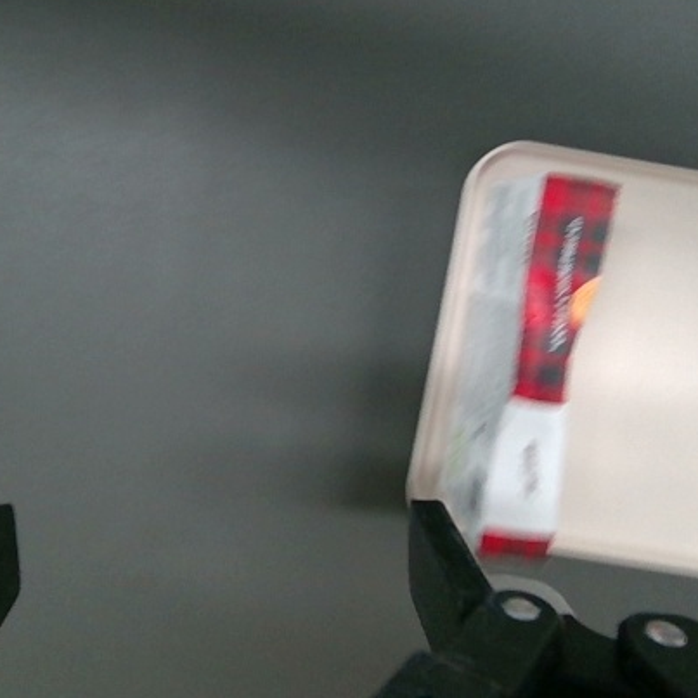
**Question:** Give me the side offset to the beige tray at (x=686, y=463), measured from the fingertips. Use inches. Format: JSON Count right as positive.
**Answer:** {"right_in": 12.2}

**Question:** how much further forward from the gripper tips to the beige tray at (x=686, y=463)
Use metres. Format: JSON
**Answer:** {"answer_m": 0.280}

